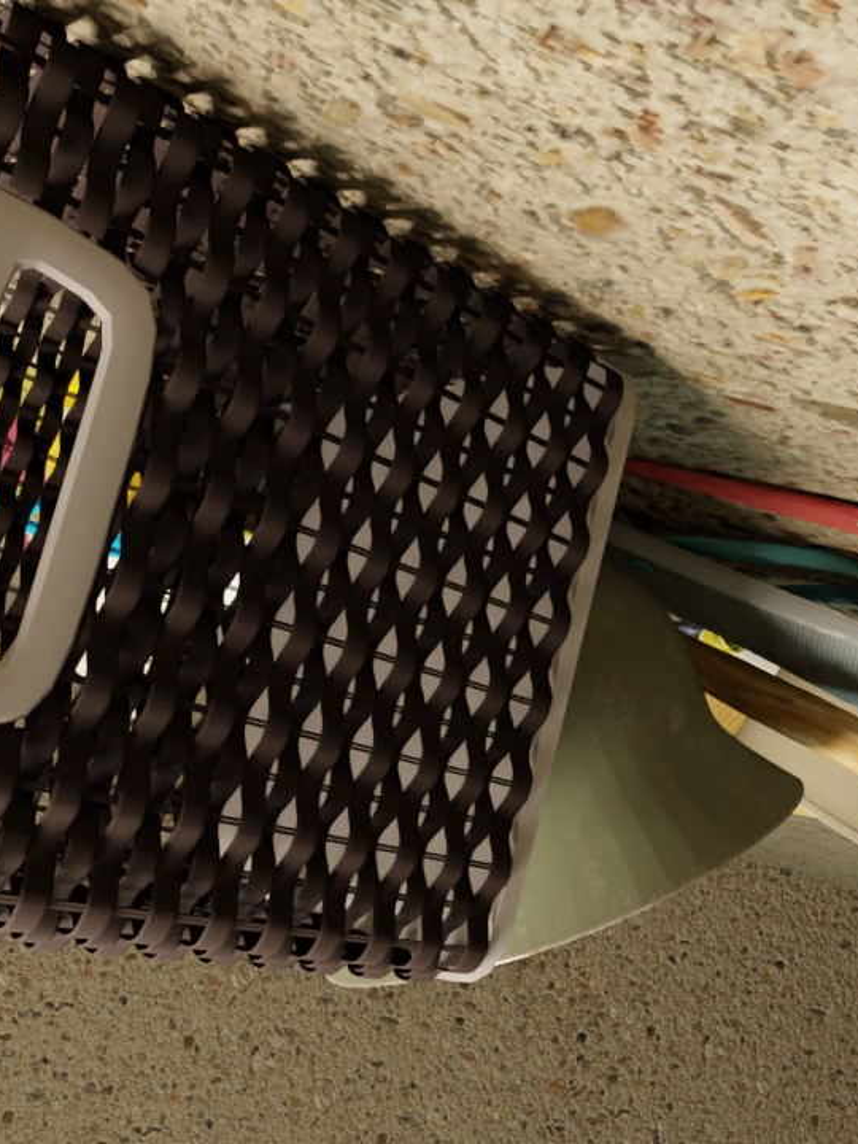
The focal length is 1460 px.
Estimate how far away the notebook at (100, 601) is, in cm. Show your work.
Opposite edges: (31, 526), (80, 677)
Actual size: about 11.7 cm
Size in pixels = sqrt((80 - 31)^2 + (677 - 526)^2) = 159 px
Depth = focal length * actual size / size in pixels = 1460 * 11.7 / 159 = 107.4 cm
